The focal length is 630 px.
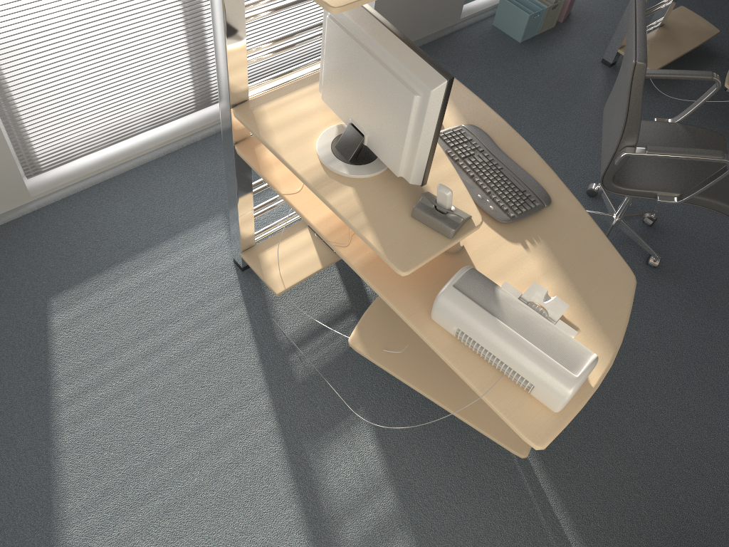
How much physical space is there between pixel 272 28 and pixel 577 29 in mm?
2246

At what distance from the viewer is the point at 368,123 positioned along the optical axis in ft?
6.12

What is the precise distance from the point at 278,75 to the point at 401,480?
1.49 m

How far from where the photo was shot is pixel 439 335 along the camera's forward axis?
1795mm

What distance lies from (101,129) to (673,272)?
9.11ft

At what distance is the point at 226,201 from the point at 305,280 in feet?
1.95

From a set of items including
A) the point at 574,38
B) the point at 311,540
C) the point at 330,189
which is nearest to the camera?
the point at 330,189

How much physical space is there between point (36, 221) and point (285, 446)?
1.53 meters

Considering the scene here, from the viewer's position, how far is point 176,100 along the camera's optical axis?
10.1 feet

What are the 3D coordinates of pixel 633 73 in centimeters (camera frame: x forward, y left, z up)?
(223, -95, 71)

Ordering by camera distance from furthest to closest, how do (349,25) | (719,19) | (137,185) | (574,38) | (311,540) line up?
(719,19), (574,38), (137,185), (311,540), (349,25)

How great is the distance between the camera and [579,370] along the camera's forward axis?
1.60 m

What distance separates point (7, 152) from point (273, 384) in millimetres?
1457

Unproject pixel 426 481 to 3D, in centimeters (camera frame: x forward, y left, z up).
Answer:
(229, -23, -75)

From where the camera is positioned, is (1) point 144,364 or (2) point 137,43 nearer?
(1) point 144,364

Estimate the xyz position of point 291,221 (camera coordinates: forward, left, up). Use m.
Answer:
(2.81, 0.32, 0.23)

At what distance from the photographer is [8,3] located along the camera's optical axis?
7.46 ft

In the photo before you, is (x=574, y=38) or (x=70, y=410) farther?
(x=574, y=38)

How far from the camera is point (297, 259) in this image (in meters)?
2.66

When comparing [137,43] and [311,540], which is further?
[137,43]

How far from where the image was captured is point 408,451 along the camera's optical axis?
2345 mm

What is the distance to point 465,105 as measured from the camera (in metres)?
2.45

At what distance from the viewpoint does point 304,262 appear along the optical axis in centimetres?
265
